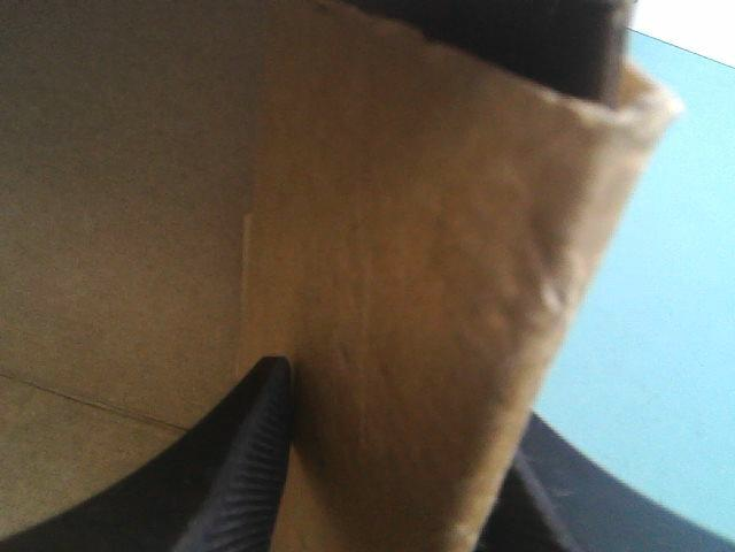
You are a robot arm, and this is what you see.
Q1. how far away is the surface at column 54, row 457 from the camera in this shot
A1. around 20.9cm

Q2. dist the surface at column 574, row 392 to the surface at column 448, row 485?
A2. around 20.6cm

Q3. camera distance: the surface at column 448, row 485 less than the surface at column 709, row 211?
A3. yes

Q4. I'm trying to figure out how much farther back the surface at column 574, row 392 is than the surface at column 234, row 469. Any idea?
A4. around 17.8cm

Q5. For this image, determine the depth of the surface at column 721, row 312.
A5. around 29.5cm

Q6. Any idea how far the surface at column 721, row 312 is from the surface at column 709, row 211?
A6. around 7.6cm

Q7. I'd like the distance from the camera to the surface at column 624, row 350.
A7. around 27.3cm

